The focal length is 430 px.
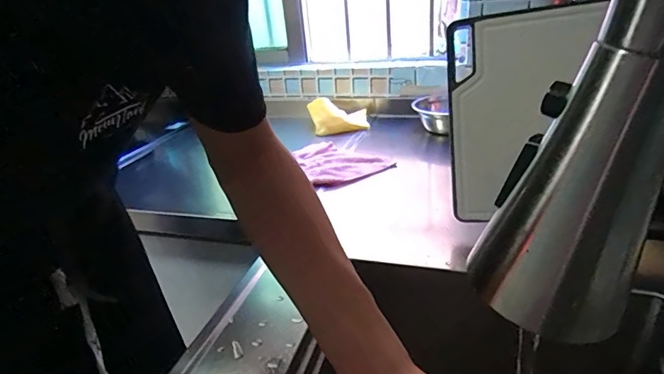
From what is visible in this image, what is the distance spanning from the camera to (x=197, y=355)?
431 mm

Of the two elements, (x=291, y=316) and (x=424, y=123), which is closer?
(x=291, y=316)

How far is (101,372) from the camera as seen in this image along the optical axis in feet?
1.66

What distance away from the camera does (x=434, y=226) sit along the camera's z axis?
4.694ft

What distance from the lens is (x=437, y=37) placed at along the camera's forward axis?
118.0cm

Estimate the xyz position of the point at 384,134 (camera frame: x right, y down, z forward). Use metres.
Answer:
(0.139, -0.141, 1.135)

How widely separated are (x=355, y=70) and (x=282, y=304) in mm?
802

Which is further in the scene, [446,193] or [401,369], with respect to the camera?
[446,193]

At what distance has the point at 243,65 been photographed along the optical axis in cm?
35.8

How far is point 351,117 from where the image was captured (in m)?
1.10

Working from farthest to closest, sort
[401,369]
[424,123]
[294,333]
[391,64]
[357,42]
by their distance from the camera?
[357,42] > [391,64] > [424,123] > [294,333] > [401,369]

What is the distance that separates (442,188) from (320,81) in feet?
1.73

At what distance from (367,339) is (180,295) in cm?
62.8

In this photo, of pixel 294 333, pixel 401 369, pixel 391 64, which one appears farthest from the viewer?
pixel 391 64

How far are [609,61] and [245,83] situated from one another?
0.972 feet

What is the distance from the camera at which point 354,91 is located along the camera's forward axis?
3.796ft

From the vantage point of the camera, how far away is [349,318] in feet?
1.12

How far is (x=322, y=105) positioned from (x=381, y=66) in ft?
0.68

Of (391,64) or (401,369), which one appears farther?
(391,64)

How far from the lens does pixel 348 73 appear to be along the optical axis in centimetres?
114.7

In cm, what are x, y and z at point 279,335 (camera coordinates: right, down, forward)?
(-5.5, 15.4, 44.2)

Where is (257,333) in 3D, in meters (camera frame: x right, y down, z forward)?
(-0.078, 0.154, 0.446)

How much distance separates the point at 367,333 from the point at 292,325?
5.61 inches
